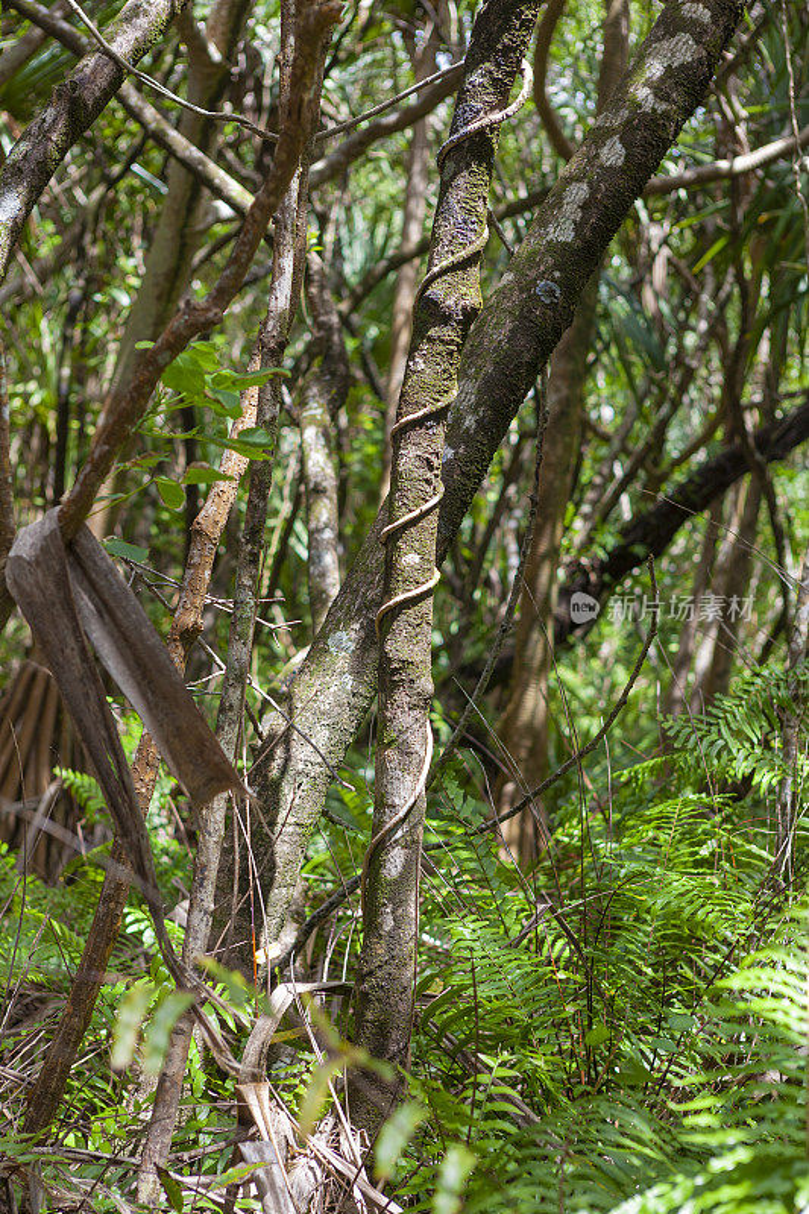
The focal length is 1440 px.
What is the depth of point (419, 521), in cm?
254.2
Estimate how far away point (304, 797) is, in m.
2.91
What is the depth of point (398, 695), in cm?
252.4
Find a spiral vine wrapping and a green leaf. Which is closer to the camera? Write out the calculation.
Spiral vine wrapping: at (421, 418), depth: about 254.2 cm
Green leaf: at (396, 1138), depth: about 195.9 cm
Depths: 195.9 < 254.2
Closer: green leaf
